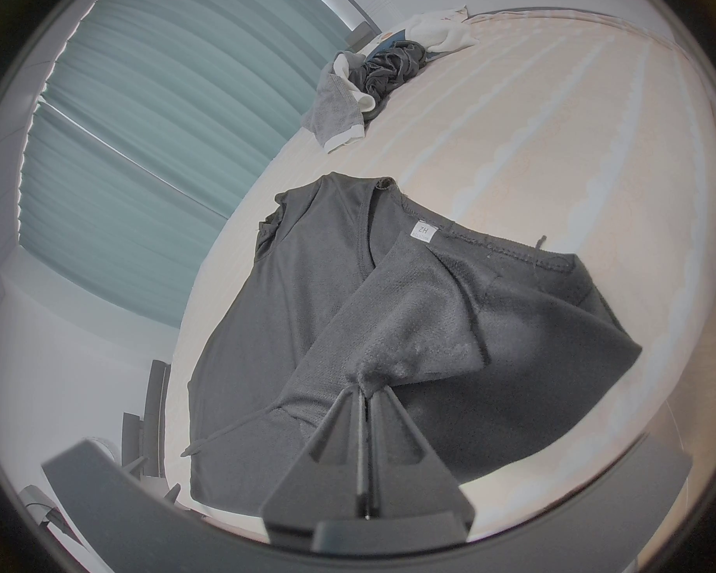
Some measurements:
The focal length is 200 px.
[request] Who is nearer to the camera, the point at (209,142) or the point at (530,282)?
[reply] the point at (530,282)
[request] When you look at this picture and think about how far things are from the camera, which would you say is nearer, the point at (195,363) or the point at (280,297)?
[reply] the point at (280,297)
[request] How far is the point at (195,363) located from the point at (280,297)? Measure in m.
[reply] about 0.442 m
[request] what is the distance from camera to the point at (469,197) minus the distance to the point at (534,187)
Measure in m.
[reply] about 0.032 m
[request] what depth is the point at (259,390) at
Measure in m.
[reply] about 0.193 m
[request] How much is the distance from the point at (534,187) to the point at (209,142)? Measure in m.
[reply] about 1.781 m
